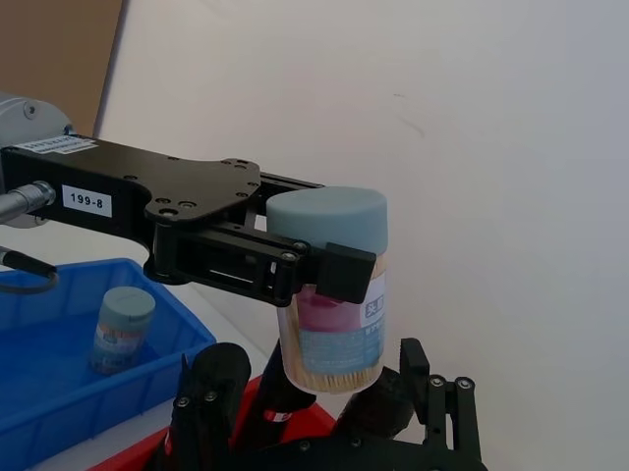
[request] Who is nearer to the camera, the jar at (337, 339) or point (184, 318)?
[reply] The jar at (337, 339).
[request] How far away from the viewer does point (253, 139) sit? (in mm)
[reply] 521 mm.
[request] Where along the depth axis is point (157, 113), counting from the camera? (in mm)
[reply] 632 mm.
[request] distance camera point (70, 265)
(in mm)
[reply] 419 mm.
